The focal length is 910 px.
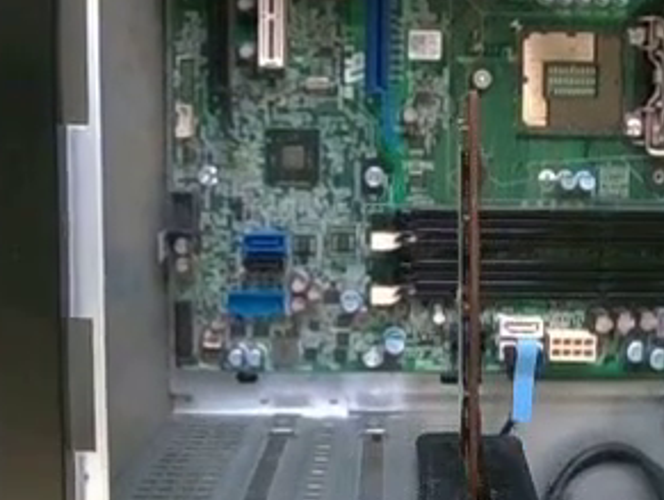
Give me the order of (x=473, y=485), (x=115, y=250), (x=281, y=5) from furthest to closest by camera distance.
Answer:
1. (x=281, y=5)
2. (x=115, y=250)
3. (x=473, y=485)

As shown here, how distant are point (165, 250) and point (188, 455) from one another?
78 mm

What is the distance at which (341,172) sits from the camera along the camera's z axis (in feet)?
1.180

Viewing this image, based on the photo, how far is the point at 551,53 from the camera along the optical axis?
34.6 cm

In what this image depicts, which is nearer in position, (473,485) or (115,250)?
(473,485)

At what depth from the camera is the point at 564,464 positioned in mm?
383

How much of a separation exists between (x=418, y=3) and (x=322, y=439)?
17.2 centimetres

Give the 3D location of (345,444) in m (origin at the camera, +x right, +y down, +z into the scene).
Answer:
(0.006, 0.072, 0.339)

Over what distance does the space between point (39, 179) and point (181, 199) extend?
0.150 m

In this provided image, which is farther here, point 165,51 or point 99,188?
point 165,51

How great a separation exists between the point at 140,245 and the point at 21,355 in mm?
124

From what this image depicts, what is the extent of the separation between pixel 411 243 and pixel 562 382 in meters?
0.090

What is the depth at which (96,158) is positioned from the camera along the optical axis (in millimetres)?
212

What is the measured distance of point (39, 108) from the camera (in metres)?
0.205

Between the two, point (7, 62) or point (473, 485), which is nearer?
point (473, 485)

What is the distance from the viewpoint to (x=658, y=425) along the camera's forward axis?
378mm

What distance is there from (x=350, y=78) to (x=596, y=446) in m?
0.184

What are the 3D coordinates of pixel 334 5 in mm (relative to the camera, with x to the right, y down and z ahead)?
(1, -96, 351)

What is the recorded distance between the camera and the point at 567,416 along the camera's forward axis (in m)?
0.380

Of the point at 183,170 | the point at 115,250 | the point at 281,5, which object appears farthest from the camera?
the point at 183,170

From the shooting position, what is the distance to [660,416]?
1.238ft

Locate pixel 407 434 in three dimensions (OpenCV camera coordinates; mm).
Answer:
(30, 73, 356)

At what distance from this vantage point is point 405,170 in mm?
358
